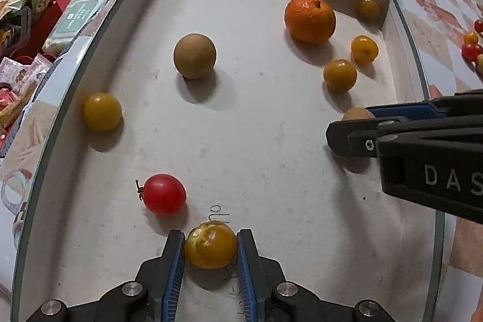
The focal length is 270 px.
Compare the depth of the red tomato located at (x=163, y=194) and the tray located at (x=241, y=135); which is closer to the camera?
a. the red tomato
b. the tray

a.

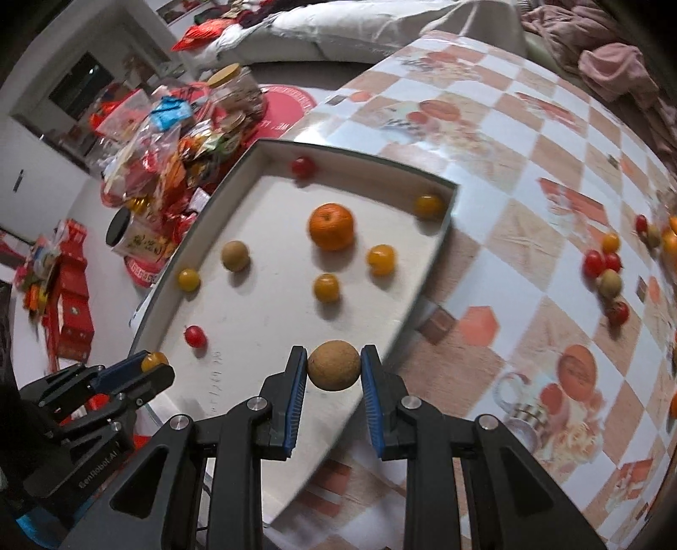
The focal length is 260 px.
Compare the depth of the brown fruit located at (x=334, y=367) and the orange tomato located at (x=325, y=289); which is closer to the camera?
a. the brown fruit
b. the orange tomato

a.

